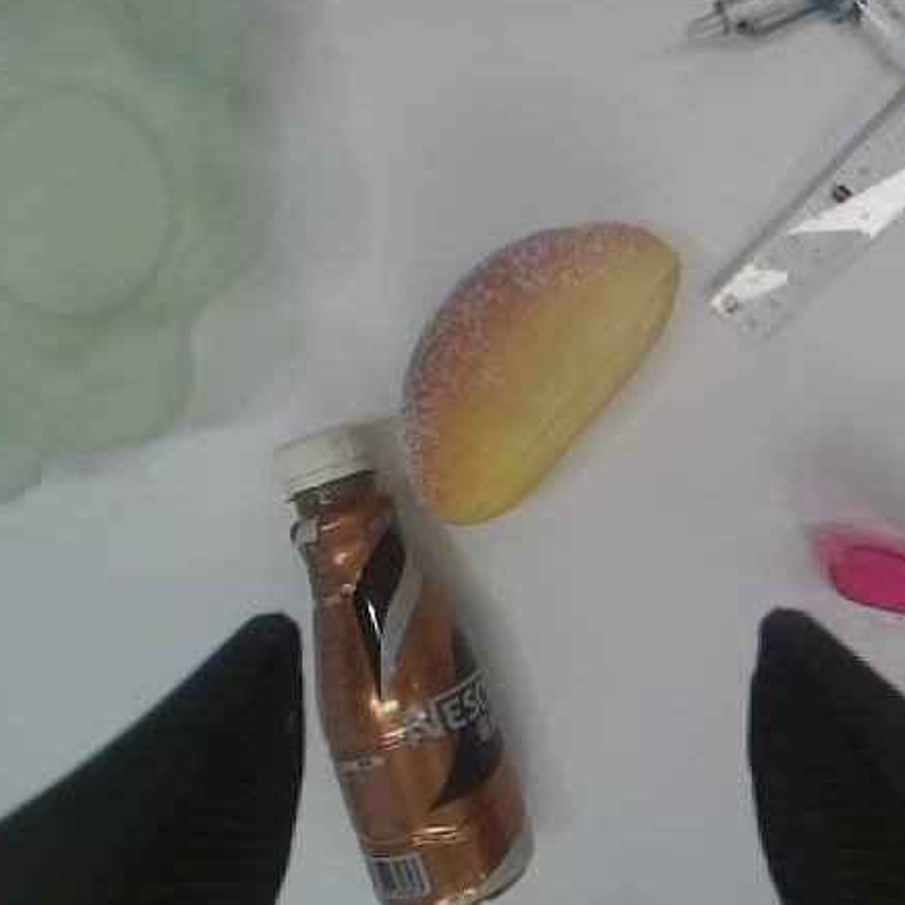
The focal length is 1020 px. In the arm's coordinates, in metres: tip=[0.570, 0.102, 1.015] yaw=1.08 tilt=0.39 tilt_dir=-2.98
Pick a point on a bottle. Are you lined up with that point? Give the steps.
Bottle: at (413, 723)
Where the gripper would land: (687, 466)
Error right in the image ≈ -0.082 m
Error up in the image ≈ -0.080 m
Image right, in the arm's axes = (cos(yaw), sin(yaw)) = (cos(1.08), sin(1.08)) = (0.471, 0.882)
Image up, in the arm's axes = (-sin(yaw), cos(yaw)) = (-0.882, 0.471)
Move = error right × image right + error up × image up = -0.082 × (0.471, 0.882) + (-0.080) × (-0.882, 0.471) = (0.032, -0.110) m
New position = tip + move = (0.570, 0.102) + (0.032, -0.110) = (0.602, -0.008) m
Distance to move = √(0.032² + (-0.110)²) = 0.115 m
Lined up (within 0.02 m)? 0.115 ≥ 0.02, so no
